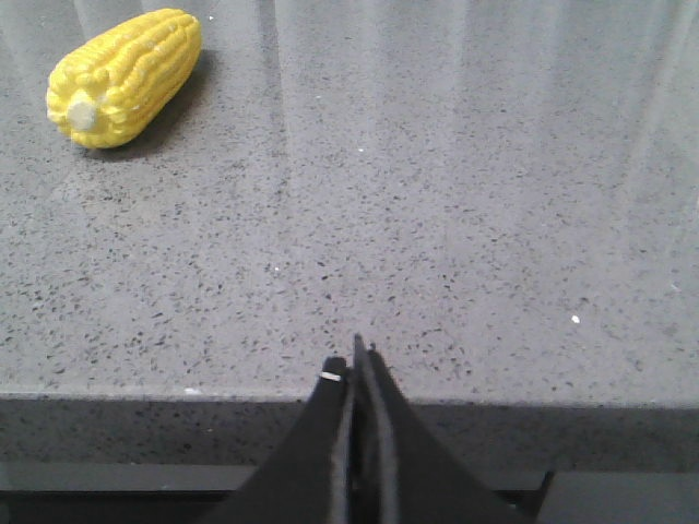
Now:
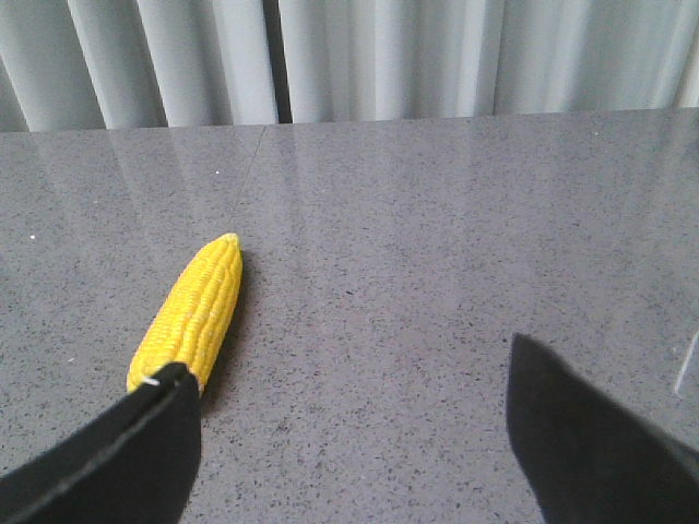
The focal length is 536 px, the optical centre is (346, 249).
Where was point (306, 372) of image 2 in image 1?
[270, 129]
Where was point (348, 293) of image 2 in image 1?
[325, 78]
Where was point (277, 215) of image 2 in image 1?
[248, 28]
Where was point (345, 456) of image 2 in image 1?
[311, 187]
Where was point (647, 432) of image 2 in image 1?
on the gripper
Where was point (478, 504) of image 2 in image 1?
[469, 222]
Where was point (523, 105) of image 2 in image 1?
out of view
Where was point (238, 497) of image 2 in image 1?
[177, 213]
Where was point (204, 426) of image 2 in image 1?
[143, 163]
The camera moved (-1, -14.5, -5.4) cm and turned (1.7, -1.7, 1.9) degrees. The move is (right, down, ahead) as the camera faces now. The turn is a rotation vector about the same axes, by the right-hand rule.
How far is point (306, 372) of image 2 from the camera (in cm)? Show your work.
Same point in image 1: (270, 129)
Lens distortion: small
Without the rotation = (270, 129) rotated by (-1.7, 1.7, -1.9) degrees = (283, 148)
Disparity in y = 148 - 372 = -224 px
Pixels from centre = 148 - 249 = -101 px
Depth = (focal length * move down - pixels from centre * move ahead) / disparity = (536 * (-14.5) - (-101) * (-5.4)) / (-224) = (-7772 - 545.4) / (-224) = -8317.4 / (-224) = 37.1 cm
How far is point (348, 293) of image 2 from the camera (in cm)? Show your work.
Same point in image 1: (325, 78)
Lens distortion: small
Without the rotation = (325, 78) rotated by (-1.7, 1.7, -1.9) degrees = (336, 96)
Disparity in y = 96 - 293 = -197 px
Pixels from centre = 96 - 249 = -153 px
Depth = (focal length * move down - pixels from centre * move ahead) / disparity = (536 * (-14.5) - (-153) * (-5.4)) / (-197) = (-7772 - 826.2) / (-197) = -8598.2 / (-197) = 43.6 cm
